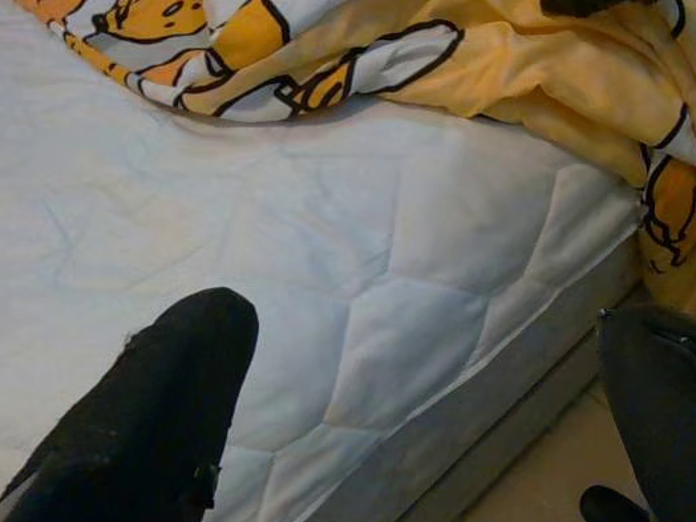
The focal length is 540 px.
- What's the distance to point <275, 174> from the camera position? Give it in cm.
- 40.6 centimeters.
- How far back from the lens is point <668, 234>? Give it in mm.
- 461 millimeters.
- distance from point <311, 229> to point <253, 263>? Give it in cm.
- 4.6 centimeters.
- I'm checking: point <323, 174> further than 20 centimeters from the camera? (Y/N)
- Y.
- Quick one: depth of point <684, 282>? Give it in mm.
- 514 millimeters.
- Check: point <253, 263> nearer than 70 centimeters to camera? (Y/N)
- Y.
